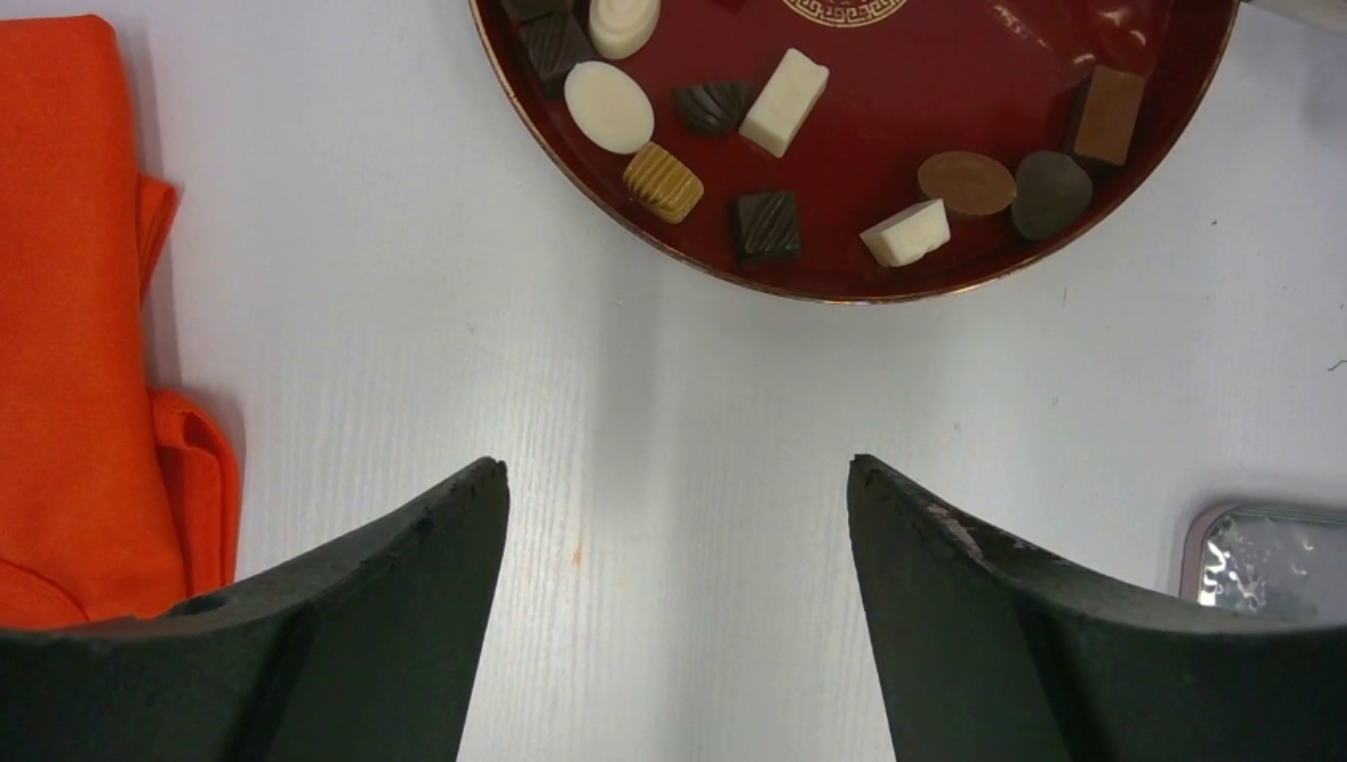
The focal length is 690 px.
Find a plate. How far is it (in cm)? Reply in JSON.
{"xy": [890, 96], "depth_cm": 28.0}
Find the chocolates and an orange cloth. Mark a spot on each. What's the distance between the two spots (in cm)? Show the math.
Chocolates: at (785, 103), depth ≈ 26.4 cm
Orange cloth: at (81, 318), depth ≈ 25.5 cm
Gap in the image plane ≈ 27.8 cm
Depth gap = 26.4 − 25.5 = 0.9 cm
Total distance = √(gap in the image plane² + depth gap²) = √(27.8² + 0.9²) = 27.8 cm
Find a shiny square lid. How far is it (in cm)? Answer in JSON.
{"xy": [1273, 556], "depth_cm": 28.7}
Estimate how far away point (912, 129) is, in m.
0.280
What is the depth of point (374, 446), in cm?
27.8
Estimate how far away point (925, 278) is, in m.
0.271
